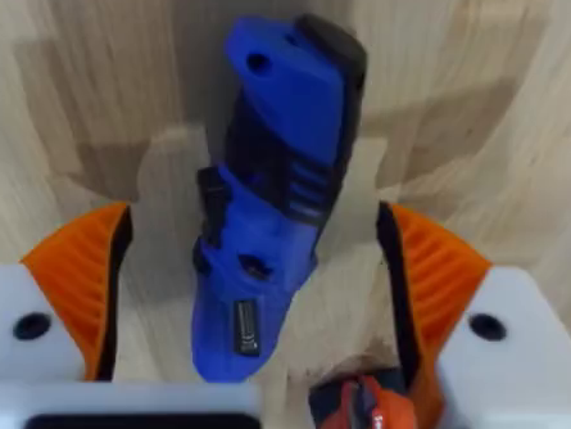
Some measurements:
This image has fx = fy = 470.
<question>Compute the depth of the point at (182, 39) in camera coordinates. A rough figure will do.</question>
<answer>6 inches</answer>
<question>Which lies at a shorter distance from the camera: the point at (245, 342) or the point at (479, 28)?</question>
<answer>the point at (479, 28)</answer>
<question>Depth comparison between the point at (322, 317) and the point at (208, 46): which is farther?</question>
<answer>the point at (322, 317)</answer>
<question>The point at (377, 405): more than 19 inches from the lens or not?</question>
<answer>no</answer>
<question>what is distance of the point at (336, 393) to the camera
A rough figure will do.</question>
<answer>14 inches</answer>
